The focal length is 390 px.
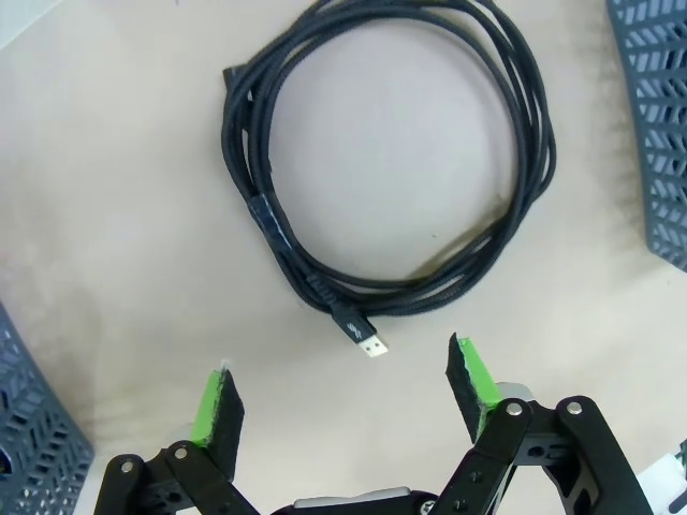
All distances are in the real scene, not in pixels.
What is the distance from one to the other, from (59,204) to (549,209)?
0.948ft

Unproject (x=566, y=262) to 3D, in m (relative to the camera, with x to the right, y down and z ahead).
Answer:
(0.143, -0.001, 0.224)

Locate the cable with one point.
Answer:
(397, 161)

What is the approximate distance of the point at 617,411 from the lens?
11.07 inches

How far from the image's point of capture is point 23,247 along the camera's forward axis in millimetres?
185

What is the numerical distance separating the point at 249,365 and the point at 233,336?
2.1cm

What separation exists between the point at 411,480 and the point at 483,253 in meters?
0.189

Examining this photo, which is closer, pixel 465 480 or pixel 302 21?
pixel 465 480

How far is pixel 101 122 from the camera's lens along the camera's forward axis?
0.170m

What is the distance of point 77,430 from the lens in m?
0.228

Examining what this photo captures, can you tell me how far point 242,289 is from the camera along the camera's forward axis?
207 millimetres

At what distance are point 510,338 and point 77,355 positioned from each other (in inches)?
11.28

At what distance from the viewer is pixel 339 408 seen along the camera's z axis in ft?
0.785

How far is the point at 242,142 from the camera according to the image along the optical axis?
0.173 meters

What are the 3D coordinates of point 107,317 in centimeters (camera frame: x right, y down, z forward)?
(-14.3, 3.3, 20.4)

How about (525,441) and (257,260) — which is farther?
(257,260)

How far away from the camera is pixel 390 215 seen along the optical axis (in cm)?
20.3

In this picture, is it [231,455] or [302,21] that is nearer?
[231,455]
